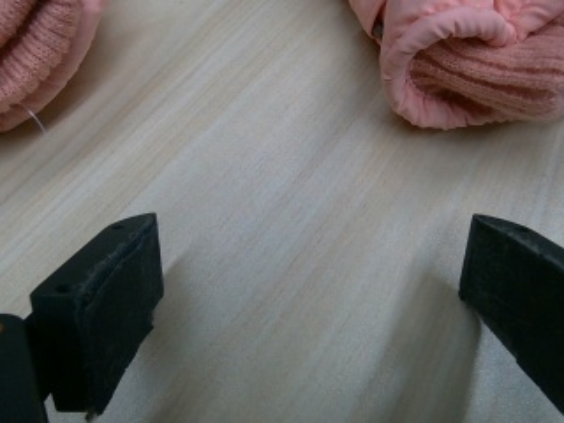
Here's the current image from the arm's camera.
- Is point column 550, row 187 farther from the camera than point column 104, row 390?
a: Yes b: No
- a: Yes
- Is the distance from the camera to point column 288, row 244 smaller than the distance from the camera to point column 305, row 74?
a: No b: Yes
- b: Yes
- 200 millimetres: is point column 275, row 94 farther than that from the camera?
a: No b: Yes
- a: No
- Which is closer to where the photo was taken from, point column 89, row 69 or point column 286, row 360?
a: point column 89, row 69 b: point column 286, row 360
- b: point column 286, row 360
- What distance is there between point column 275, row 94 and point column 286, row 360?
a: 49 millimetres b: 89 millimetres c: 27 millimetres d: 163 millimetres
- b: 89 millimetres
